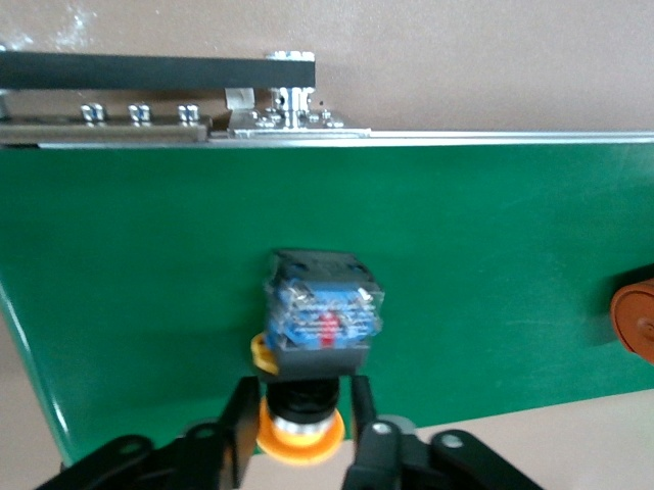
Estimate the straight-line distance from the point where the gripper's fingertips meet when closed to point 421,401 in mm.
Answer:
67

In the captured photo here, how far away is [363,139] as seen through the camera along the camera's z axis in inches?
5.37

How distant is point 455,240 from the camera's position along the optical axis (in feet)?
0.529

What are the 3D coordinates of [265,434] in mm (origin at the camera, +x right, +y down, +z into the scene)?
(-24, 69, 146)

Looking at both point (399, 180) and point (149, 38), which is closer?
point (399, 180)

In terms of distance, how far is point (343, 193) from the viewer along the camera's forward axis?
0.469 ft

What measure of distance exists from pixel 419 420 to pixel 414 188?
12.5cm

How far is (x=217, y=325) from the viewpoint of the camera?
158 millimetres

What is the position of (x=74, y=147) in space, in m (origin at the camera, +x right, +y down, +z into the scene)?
(-0.079, -0.031, 0.121)

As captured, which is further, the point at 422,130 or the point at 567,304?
the point at 422,130

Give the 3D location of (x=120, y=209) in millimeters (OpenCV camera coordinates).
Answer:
(-70, -13, 132)

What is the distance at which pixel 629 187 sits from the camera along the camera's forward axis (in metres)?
0.167

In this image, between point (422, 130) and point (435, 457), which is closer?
point (435, 457)

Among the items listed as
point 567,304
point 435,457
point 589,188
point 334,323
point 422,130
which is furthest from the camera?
point 422,130

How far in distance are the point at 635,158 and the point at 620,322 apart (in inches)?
3.18

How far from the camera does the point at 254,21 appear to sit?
17.5cm

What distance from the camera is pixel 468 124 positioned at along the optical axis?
21.7 cm

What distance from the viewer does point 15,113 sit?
0.170 metres

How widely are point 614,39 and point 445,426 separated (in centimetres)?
24.9

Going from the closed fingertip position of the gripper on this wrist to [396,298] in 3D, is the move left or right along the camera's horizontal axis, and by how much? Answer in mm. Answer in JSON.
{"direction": "right", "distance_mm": 39}

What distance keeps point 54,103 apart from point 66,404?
130 mm

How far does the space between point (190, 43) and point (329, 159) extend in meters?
0.093

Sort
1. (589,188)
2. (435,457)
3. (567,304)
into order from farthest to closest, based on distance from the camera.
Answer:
1. (567,304)
2. (589,188)
3. (435,457)

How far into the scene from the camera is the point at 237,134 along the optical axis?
0.132m

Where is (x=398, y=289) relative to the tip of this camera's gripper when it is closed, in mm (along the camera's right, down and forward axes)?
(39, -45, 2)

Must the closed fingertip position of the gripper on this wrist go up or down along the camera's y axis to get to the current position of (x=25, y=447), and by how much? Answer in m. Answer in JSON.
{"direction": "down", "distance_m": 0.064}

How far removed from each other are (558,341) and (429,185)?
0.118 meters
